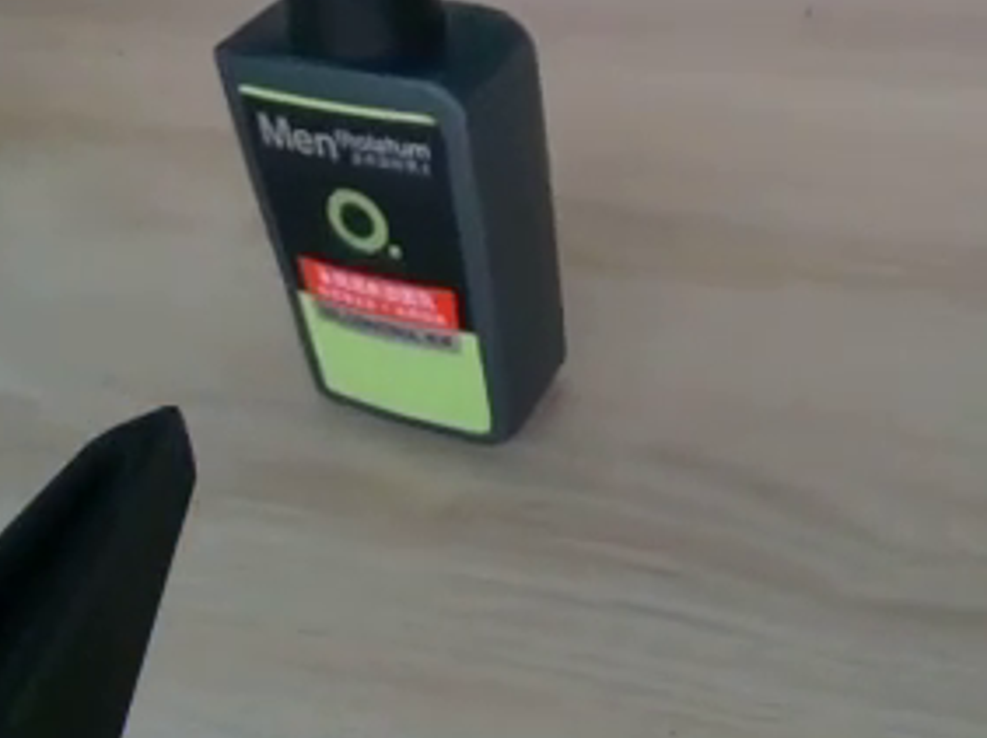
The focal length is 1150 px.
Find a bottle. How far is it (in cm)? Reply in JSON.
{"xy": [379, 75], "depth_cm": 23.8}
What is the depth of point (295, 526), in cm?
28.6
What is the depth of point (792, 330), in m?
0.33
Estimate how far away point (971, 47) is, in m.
0.43
